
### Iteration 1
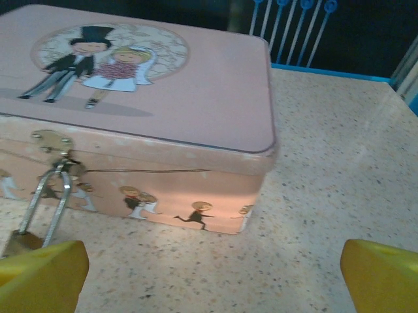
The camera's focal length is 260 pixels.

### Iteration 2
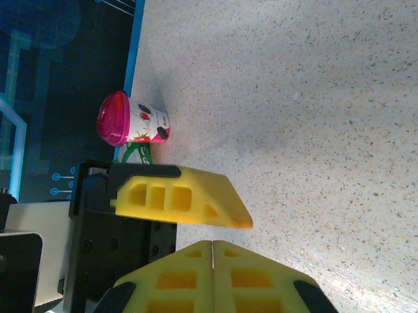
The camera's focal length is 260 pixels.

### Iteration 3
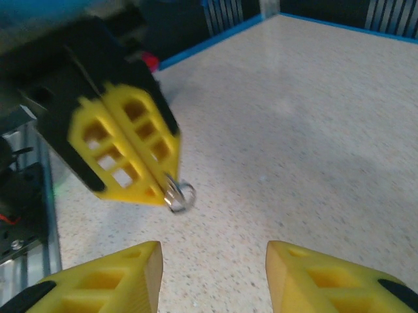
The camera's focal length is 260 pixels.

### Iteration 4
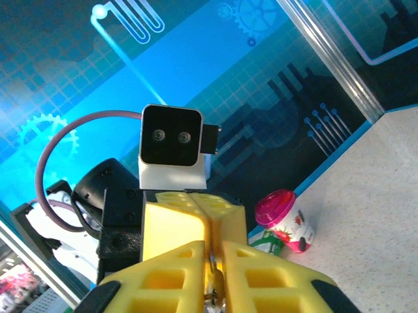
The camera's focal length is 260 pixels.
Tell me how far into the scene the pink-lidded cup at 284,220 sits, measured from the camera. The pink-lidded cup at 284,220 sits 0.485 metres from the camera.
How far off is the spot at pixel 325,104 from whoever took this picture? In this image, the depth of the spot at pixel 325,104 is roughly 0.813 metres.
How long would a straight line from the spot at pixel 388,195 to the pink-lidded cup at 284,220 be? The real-world distance between the spot at pixel 388,195 and the pink-lidded cup at 284,220 is approximately 0.195 metres.
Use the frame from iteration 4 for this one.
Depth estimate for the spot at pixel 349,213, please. The spot at pixel 349,213 has a depth from the camera of 0.504 metres.
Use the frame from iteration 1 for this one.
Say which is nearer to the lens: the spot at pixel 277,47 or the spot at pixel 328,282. Looking at the spot at pixel 277,47 and the spot at pixel 328,282, the camera sits closer to the spot at pixel 328,282.
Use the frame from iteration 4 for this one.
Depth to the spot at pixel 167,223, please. The distance between the lens and the spot at pixel 167,223 is 0.107 metres.
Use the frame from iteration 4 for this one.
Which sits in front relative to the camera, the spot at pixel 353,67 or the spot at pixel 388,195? Comparing the spot at pixel 353,67 with the spot at pixel 388,195, the nearer to the camera is the spot at pixel 388,195.
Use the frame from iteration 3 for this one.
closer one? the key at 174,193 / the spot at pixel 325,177 Of the spot at pixel 325,177 and the key at 174,193, the one nearer the lens is the key at 174,193.
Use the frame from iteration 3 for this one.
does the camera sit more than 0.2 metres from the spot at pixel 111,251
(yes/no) Yes.
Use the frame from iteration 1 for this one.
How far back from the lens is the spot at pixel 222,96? Measured from the camera, the spot at pixel 222,96 is 0.168 metres away.
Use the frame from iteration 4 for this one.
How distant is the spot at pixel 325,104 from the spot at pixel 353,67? A straight line from the spot at pixel 353,67 to the spot at pixel 325,104 would be 0.136 metres long.
